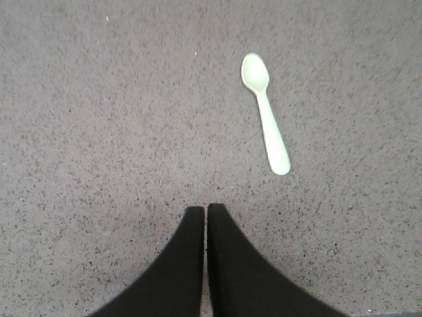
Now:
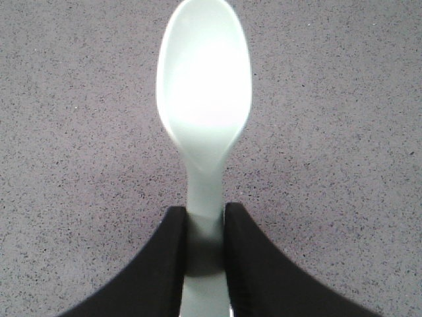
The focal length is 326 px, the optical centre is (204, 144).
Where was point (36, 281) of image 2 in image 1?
[91, 204]
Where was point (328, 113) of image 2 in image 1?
[366, 49]
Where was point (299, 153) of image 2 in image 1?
[342, 85]
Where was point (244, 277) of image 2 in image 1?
on the gripper
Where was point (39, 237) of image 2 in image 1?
[91, 164]
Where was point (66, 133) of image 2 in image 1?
[112, 73]
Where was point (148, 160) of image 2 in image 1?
[193, 95]
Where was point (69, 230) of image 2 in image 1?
[121, 158]
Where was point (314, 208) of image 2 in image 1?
[362, 133]
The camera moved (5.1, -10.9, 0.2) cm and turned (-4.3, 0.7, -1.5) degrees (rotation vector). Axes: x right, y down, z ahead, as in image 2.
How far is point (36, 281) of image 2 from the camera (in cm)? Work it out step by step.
Match in image 1: (91, 204)
Lens distortion: small
With the camera's turn undone = (91, 204) rotated by (4.3, -0.7, 1.5) degrees = (87, 176)
Parallax in y = 176 − 281 = -105 px
Pixels from centre = 176 − 144 = 32 px
Depth = (focal length × move down − pixels from centre × move ahead) ÷ parallax = (326 × (-10.9) − 32 × 0.2) ÷ (-105) = (-3553.4 − 6.4) ÷ (-105) = -3559.8 ÷ (-105) = 33.9 cm
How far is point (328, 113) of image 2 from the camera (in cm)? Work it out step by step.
Match in image 1: (366, 49)
Lens distortion: small
With the camera's turn undone = (366, 49) rotated by (4.3, -0.7, 1.5) degrees = (368, 27)
Parallax in y = 27 − 113 = -86 px
Pixels from centre = 27 − 144 = -117 px
Depth = (focal length × move down − pixels from centre × move ahead) ÷ parallax = (326 × (-10.9) − (-117) × 0.2) ÷ (-86) = (-3553.4 − (-23.4)) ÷ (-86) = -3530 ÷ (-86) = 41.0 cm
